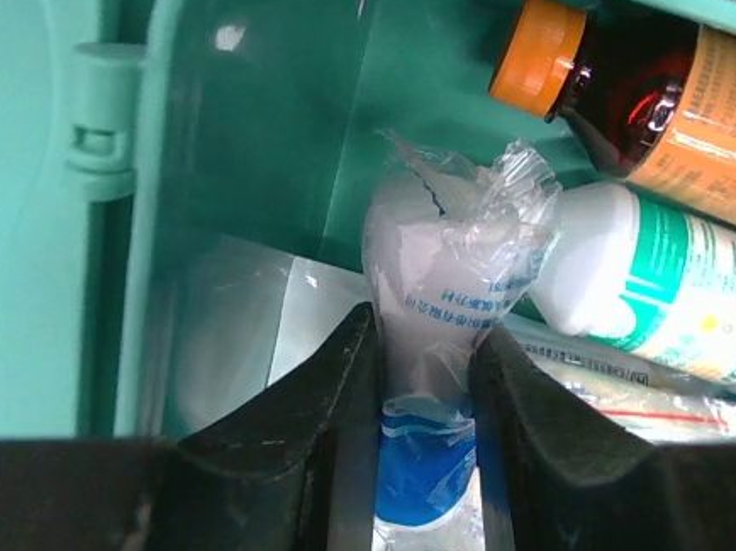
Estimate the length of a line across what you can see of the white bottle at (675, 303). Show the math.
Actual span: about 3.9 cm
Endpoints: (656, 359), (703, 221)
Span in the image = sqrt((703 - 656)^2 + (359 - 221)^2) = 146 px
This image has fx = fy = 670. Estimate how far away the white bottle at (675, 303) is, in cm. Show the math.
Depth = focal length * actual span / span in the image = 670 * 3.9 / 146 = 17.9 cm
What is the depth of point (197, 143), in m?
0.10
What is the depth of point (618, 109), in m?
0.16
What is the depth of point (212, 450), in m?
0.07
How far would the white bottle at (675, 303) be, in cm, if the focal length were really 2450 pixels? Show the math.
Depth = focal length * actual span / span in the image = 2450 * 3.9 / 146 = 65.4 cm
